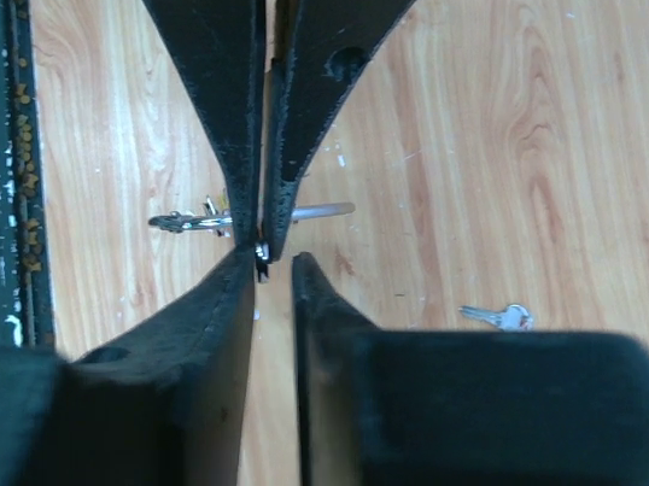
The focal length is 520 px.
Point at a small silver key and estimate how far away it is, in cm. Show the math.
Pixel: (513, 316)
Endpoints: (468, 317), (531, 317)
Apparent size = 531 − 468 = 63 px
True size ≈ 4.7 cm
Depth = focal length × true size ÷ apparent size = 520 × 4.7 ÷ 63 = 38.8 cm
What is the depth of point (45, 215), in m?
0.359
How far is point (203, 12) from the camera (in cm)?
8.4
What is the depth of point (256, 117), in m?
0.111
